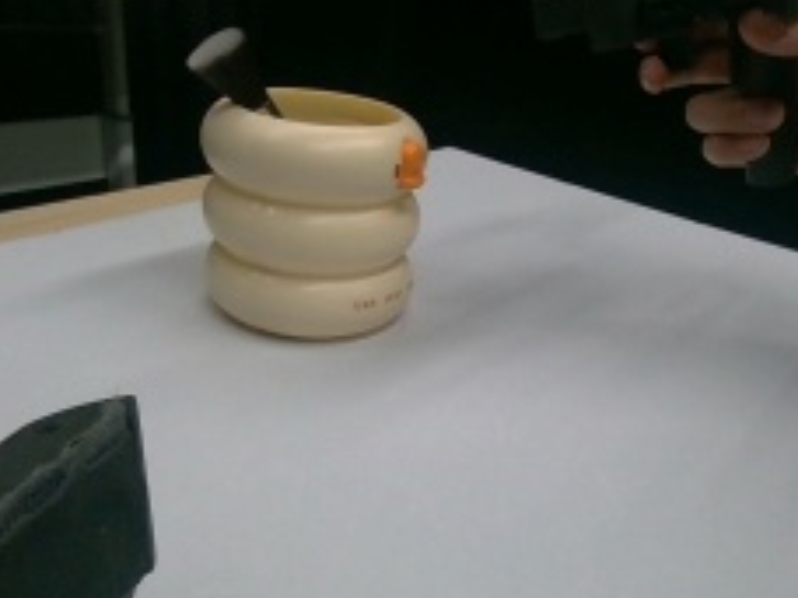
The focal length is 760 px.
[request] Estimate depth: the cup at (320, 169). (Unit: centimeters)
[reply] It's about 31.6 centimeters away.
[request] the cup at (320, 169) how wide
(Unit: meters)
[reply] Approximately 0.097 meters.
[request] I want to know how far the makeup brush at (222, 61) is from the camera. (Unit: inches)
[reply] Maybe 12.2 inches.
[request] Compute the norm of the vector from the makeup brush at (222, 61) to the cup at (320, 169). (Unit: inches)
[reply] My estimate is 2.3 inches.
